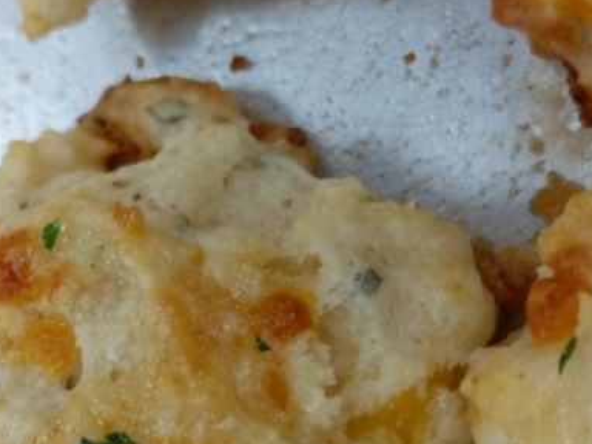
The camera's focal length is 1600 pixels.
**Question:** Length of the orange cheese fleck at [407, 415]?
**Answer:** approximately 1.4 cm

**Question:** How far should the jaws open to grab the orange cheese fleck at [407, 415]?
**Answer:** approximately 0.6 cm

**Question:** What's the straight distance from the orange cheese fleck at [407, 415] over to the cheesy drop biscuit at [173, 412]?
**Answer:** approximately 2.7 cm

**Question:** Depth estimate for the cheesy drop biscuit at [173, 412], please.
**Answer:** approximately 17.1 cm

